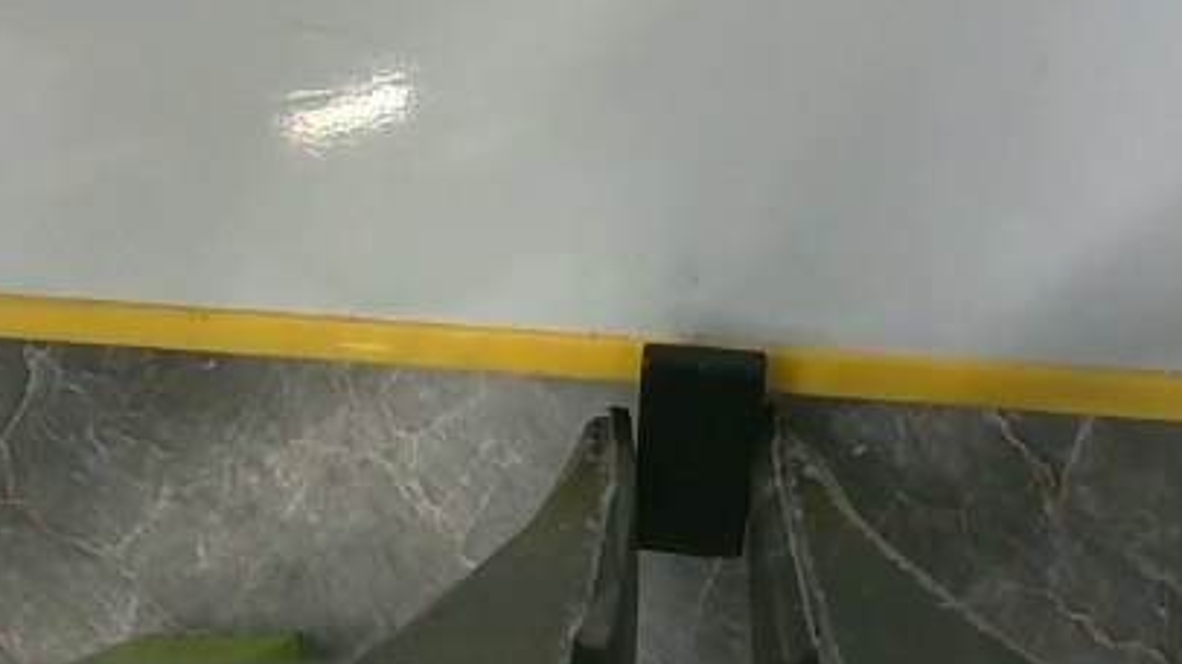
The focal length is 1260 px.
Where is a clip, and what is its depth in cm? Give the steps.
Location: (697, 403)
Edge pixels: (695, 554), (710, 347)
Span in the image = √((710 - 695)² + (554 - 347)²) = 208 px
Actual span ≈ 2.4 cm
Depth = focal length · actual span / span in the image = 1260 · 2.4 / 208 = 14.5 cm
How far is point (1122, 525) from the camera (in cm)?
16.0
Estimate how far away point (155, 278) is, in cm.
15.9
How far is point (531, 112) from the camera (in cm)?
15.2
